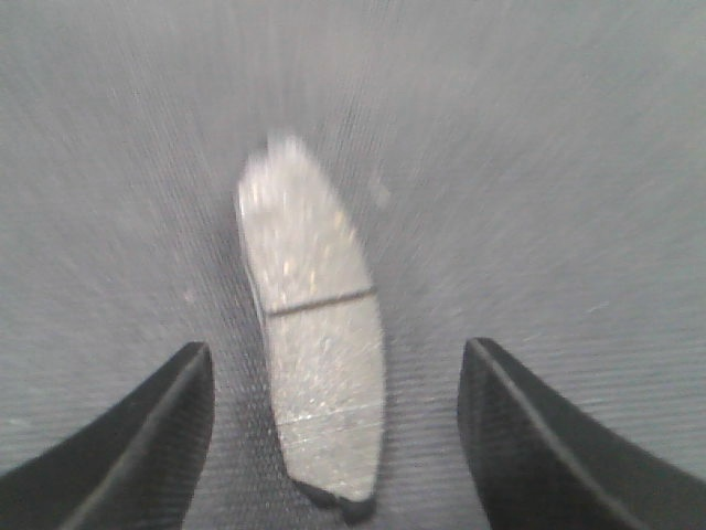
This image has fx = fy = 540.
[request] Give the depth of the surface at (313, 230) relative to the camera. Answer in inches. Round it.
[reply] 7 inches
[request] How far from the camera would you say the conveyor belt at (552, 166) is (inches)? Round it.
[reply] 8 inches
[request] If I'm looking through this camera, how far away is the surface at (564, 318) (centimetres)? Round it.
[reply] 18 centimetres
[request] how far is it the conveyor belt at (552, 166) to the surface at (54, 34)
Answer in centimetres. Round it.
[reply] 18 centimetres
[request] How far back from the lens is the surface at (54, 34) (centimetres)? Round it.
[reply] 19 centimetres
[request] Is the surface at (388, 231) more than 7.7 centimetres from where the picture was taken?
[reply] yes
